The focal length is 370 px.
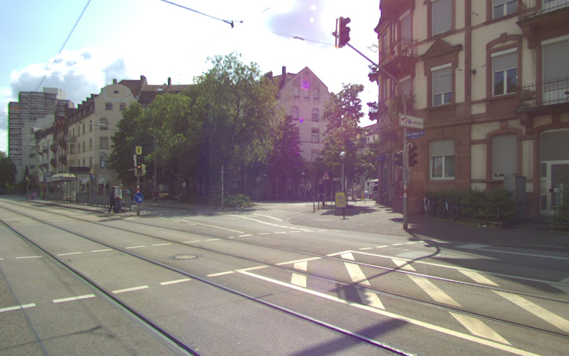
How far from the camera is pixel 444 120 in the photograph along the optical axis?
1885 cm

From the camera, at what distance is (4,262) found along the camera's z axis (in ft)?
24.3

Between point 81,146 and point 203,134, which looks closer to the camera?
point 203,134

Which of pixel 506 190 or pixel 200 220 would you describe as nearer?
pixel 506 190

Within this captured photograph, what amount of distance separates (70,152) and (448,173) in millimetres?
79857

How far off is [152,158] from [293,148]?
62.4 feet

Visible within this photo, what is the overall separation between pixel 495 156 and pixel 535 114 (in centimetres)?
237

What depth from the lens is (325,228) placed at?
580 inches

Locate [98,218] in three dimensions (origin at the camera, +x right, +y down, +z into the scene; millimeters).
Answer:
(-9404, 2025, 18966)

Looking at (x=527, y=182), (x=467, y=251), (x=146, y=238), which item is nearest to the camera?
(x=467, y=251)

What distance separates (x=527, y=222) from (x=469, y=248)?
6.94m

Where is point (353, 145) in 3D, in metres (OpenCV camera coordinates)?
(5.06, -2.31, 27.26)

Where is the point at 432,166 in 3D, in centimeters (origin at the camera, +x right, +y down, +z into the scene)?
(790, -59, 1972)

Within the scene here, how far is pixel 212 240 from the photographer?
10798mm

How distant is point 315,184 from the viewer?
6030 cm

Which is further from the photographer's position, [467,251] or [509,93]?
[509,93]

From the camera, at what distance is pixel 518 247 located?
31.4 ft

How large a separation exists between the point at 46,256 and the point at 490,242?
1134 cm

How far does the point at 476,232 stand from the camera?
12.0 meters

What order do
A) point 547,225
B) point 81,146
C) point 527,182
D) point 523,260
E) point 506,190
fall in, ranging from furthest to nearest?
point 81,146, point 527,182, point 506,190, point 547,225, point 523,260

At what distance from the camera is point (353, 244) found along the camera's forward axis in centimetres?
974

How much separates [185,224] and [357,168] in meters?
14.7

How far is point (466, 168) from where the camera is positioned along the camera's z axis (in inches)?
712
